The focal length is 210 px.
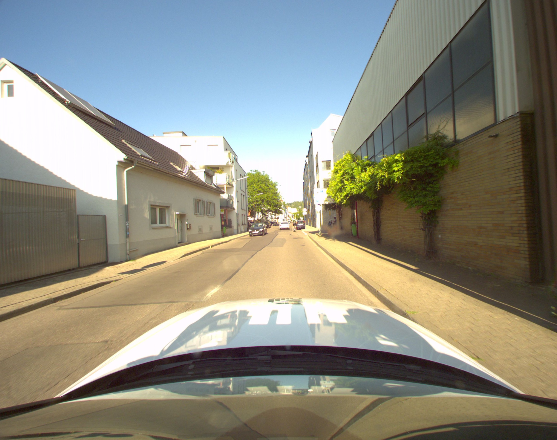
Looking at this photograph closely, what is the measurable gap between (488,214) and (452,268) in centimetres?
148

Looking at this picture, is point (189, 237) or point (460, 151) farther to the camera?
point (189, 237)

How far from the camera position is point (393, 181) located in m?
6.32

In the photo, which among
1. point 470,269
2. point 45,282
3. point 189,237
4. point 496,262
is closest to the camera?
point 496,262

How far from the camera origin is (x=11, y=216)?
6020mm

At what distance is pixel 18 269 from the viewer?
6086 millimetres

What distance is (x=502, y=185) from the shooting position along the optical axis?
4028 millimetres

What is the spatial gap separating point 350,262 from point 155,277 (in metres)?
6.47

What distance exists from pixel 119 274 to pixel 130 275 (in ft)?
2.42

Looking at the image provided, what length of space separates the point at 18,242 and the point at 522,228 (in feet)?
40.4

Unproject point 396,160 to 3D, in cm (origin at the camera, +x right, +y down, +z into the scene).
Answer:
(325, -164, 595)

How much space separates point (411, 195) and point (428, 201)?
610 mm

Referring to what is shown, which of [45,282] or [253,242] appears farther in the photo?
[253,242]

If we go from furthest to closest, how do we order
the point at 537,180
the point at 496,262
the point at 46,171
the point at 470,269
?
the point at 46,171
the point at 470,269
the point at 496,262
the point at 537,180

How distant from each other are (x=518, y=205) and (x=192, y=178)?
17309 mm

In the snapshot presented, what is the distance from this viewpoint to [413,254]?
7033 mm

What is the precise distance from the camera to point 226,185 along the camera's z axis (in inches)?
999

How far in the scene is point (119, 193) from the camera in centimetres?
944

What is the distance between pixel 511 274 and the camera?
3985 mm

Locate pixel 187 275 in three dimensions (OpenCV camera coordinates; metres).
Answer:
(-3.12, 1.83, 6.86)

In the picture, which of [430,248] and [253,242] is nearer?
[430,248]

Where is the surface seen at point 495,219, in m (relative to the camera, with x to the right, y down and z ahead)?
(4.31, 0.02, 4.21)

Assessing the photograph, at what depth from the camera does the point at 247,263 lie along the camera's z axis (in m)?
8.15
